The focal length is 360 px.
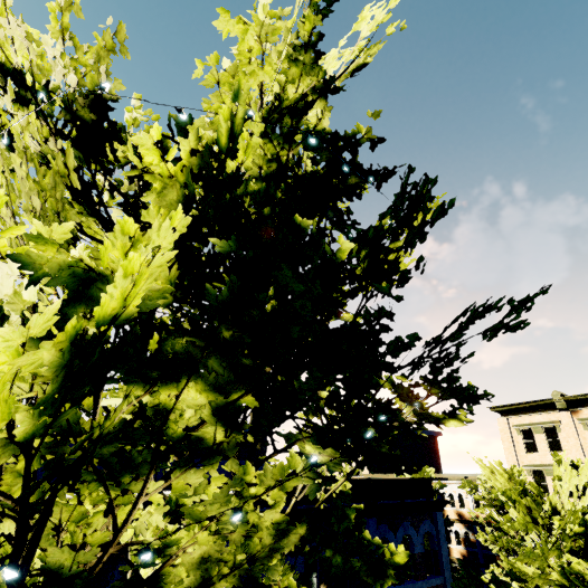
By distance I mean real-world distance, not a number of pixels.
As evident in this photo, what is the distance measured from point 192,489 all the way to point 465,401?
5.96m

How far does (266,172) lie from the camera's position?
5157 mm

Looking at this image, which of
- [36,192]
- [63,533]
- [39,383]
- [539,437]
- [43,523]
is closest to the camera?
[39,383]

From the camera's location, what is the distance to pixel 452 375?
7758 mm

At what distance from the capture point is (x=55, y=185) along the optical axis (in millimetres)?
3140

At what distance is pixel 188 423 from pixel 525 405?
34449 mm

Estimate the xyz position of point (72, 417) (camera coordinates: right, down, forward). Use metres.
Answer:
(-1.29, 0.72, 2.19)

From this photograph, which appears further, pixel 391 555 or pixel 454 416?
pixel 454 416

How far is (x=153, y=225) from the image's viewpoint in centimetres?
254

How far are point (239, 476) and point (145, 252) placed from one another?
1.71 meters

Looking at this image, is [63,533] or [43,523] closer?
[43,523]

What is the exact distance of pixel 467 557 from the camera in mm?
30399

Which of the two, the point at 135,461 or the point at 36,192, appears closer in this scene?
the point at 135,461

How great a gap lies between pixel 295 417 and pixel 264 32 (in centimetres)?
464

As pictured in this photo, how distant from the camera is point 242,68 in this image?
4289mm

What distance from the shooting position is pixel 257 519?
279 centimetres

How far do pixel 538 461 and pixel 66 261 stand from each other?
35.8 metres

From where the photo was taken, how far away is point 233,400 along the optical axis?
244 cm

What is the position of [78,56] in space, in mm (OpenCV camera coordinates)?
(-2339, -2598, 3912)

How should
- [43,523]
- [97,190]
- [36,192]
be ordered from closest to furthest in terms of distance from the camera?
[43,523] < [36,192] < [97,190]

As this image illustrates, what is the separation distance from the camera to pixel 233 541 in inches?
110

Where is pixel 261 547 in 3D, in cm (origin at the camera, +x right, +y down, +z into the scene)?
(-25, 196, 289)

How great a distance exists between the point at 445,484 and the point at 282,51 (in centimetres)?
3564
